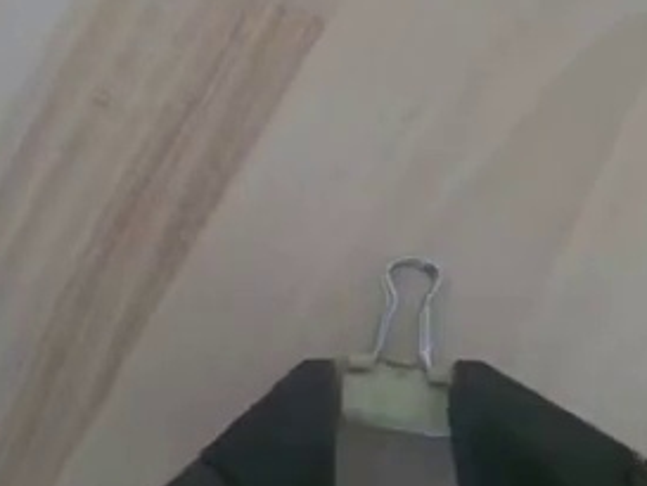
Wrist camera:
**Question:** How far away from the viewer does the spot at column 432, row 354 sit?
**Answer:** 0.099 metres

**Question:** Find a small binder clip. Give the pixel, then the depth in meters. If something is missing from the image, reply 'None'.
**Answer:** column 387, row 401, 0.096 metres

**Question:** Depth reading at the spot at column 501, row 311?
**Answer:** 0.104 metres

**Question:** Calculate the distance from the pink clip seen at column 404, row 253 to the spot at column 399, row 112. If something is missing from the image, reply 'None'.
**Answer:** None

